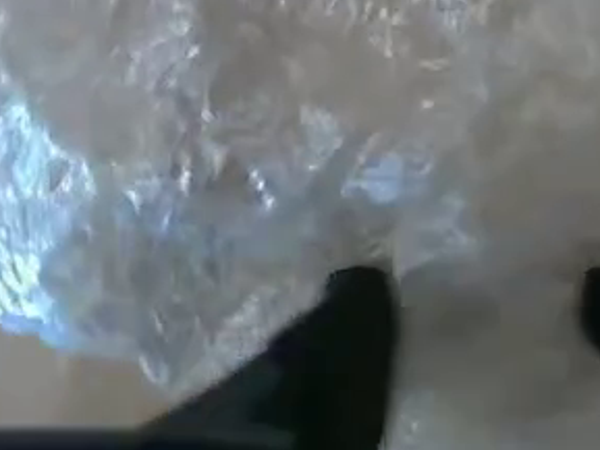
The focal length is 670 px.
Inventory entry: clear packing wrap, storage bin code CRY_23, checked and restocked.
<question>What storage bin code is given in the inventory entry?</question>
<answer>CRY_23</answer>
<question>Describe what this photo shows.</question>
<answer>A blurry close-up shows crumpled clear plastic filling much of the view, with bright bluish-white reflections on the left. Dark gripper parts reach in from the bottom and the right edge. A plain tan surface shows at the lower left.</answer>
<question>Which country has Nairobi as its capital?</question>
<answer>Kenya</answer>
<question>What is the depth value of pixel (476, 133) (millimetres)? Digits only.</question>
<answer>91</answer>
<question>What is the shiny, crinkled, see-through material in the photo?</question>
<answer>Clear plastic wrapping</answer>
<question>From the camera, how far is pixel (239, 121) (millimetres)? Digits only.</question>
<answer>99</answer>
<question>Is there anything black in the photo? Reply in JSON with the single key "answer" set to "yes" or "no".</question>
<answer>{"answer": "yes"}</answer>
